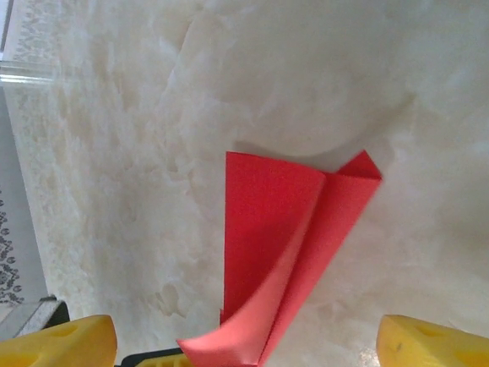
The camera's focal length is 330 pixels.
Sideways adjustment for the paper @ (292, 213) in centimeters? Round it. 2 centimetres to the right.
